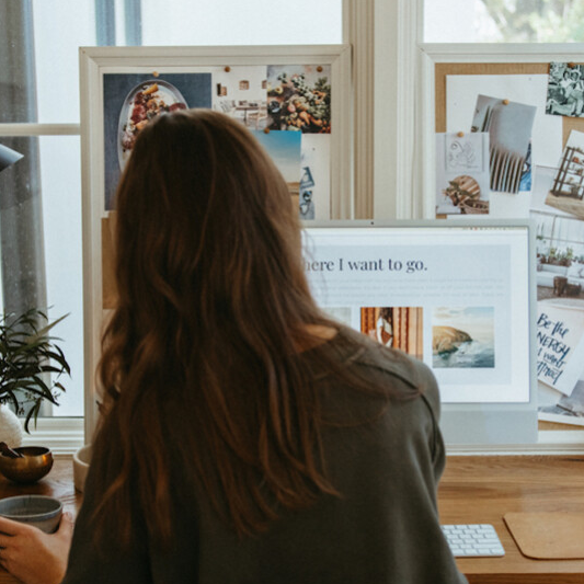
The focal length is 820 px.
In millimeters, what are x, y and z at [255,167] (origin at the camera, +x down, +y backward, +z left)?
(-124, -819, 35)

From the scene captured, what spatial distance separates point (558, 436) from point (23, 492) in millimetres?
989

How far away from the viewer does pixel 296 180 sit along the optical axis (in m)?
1.59

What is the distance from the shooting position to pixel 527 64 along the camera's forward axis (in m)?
1.56

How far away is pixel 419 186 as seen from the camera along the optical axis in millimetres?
1587

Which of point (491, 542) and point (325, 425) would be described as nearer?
point (325, 425)

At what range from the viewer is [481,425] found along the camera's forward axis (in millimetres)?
1410

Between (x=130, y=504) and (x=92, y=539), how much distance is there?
0.06m

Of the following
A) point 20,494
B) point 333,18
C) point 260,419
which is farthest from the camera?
point 333,18

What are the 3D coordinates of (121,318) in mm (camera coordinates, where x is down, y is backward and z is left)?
(27, -837, 171)

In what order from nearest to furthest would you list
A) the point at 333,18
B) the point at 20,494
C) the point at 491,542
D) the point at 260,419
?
the point at 260,419
the point at 491,542
the point at 20,494
the point at 333,18

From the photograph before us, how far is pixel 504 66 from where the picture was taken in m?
1.57

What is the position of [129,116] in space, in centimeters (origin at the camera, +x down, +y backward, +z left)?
(-34, -161, 31)

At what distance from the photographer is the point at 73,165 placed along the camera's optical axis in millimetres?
1792

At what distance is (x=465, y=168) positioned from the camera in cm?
158

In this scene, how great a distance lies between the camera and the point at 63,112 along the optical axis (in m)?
1.78

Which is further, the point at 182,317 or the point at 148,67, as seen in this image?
the point at 148,67

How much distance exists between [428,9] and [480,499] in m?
1.01

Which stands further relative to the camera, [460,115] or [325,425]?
[460,115]

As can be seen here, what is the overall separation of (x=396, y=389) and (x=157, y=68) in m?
1.03

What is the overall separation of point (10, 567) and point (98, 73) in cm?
94

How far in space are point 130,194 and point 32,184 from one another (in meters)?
1.05

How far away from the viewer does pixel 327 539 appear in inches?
30.6
